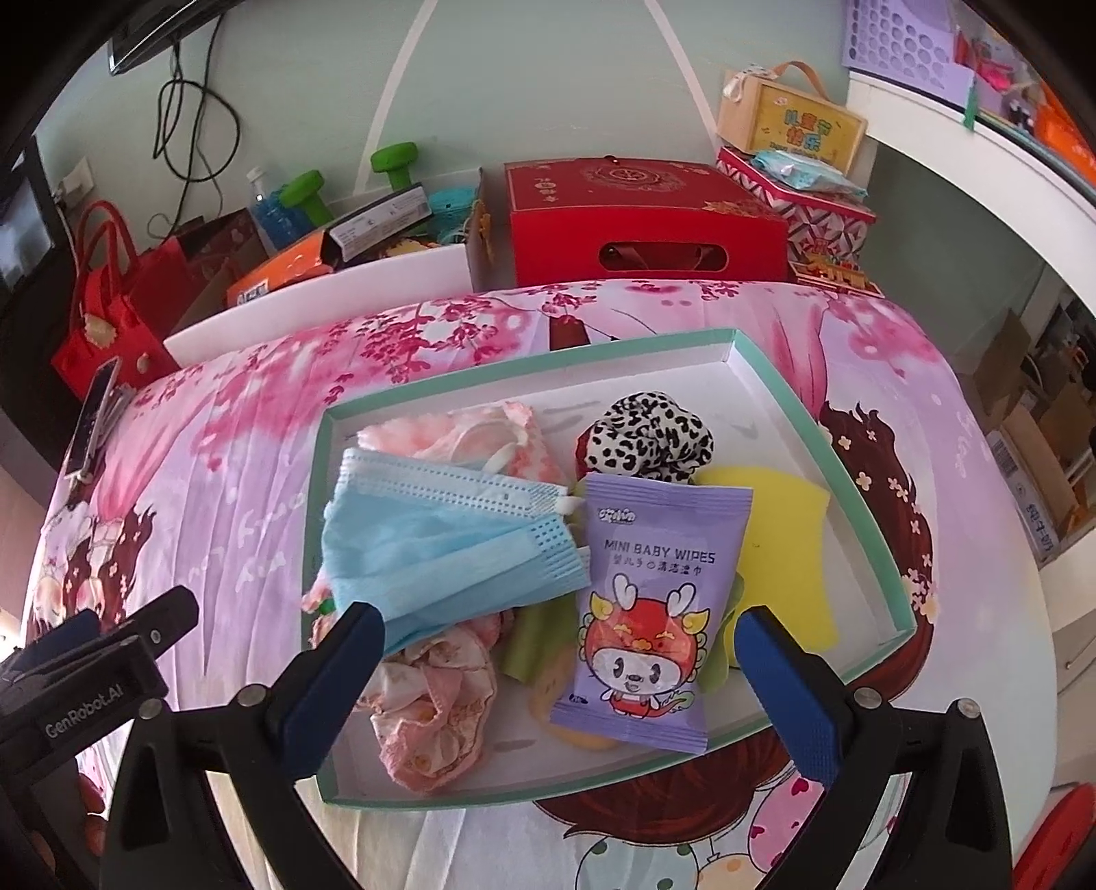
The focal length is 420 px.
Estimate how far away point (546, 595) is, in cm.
14.6
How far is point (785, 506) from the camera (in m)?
0.189
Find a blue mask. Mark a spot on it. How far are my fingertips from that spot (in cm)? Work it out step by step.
Where the fingertips would meet: at (558, 599), depth ≈ 12.9 cm
Blue mask: at (439, 545), depth ≈ 13.5 cm
Ahead = object depth − fingertip depth = 13.5 − 12.9 = 0.6 cm
Right of the fingertips ≈ -3.9 cm
Down from the fingertips ≈ -1.6 cm
Total distance = √(ahead² + right² + down²) = √(0.6² + (-3.9)² + (-1.6)²) = 4.3 cm
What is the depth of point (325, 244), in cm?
31.4
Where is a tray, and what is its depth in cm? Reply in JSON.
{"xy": [717, 375], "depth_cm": 28.2}
